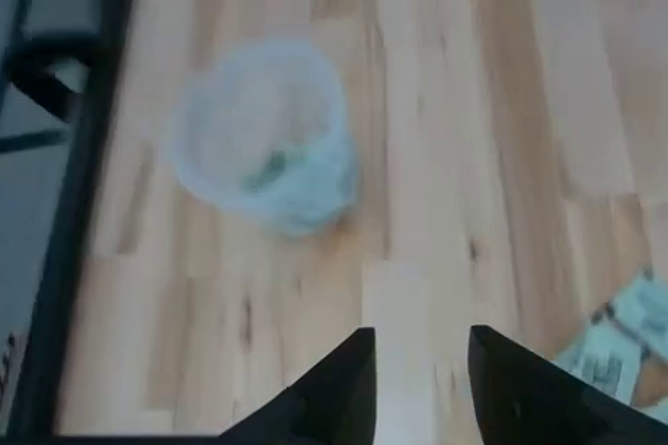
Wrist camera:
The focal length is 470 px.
How far is it from the fingertips to the green packet @ (654,313)? Tell me briefly.
The green packet @ (654,313) lies roughly 20.6 centimetres from the fingertips.
